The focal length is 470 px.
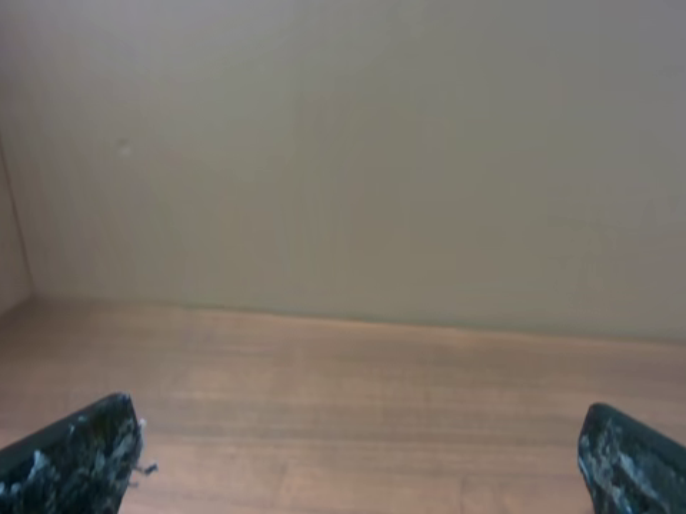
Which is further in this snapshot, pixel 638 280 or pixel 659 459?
pixel 638 280

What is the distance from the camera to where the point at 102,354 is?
23.81 inches

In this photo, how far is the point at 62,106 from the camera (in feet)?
2.08

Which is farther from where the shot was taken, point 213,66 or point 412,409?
point 213,66

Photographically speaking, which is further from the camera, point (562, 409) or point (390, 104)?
point (390, 104)

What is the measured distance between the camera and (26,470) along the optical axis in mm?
67

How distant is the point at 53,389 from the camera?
0.54m

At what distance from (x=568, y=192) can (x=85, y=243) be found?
697 mm

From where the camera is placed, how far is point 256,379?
1.847ft

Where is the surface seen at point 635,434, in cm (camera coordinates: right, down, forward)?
(5.0, 3.0, 7.6)

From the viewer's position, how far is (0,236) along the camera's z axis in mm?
678

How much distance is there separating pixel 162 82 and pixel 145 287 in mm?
307

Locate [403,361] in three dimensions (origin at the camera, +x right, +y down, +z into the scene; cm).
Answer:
(8.0, 13.7, 60.3)

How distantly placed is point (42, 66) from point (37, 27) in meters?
0.05

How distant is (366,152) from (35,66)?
44.5 centimetres

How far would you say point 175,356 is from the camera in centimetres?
60.4

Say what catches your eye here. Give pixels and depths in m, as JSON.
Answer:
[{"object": "plain beige wall", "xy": [406, 157], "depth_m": 0.610}]

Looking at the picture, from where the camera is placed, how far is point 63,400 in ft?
1.72
